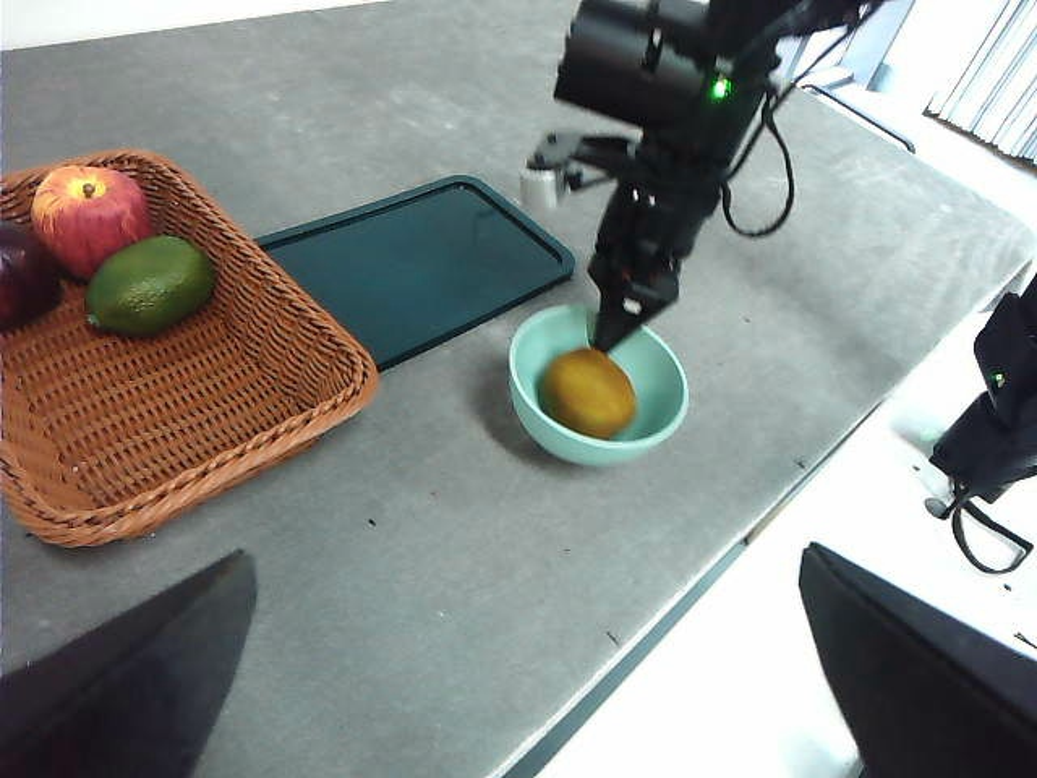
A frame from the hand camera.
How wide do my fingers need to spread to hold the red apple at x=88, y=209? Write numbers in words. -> seven centimetres
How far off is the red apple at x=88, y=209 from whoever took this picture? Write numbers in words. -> forty-six centimetres
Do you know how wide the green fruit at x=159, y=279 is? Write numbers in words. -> five centimetres
